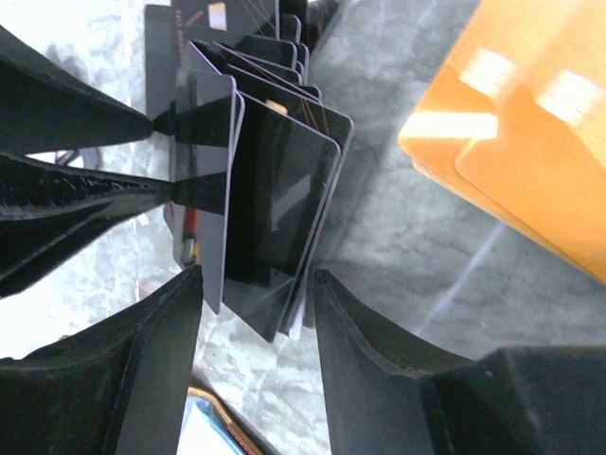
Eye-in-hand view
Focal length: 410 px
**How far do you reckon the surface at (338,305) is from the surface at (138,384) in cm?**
5.0cm

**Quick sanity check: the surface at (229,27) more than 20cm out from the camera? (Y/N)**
N

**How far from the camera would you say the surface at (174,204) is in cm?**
The camera is 18.0cm from the surface at (174,204).

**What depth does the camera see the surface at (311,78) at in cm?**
Roughly 14.1cm from the viewpoint.

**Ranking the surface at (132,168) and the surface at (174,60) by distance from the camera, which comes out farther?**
Looks like the surface at (132,168).

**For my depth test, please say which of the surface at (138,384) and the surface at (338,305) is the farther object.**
The surface at (338,305) is further.

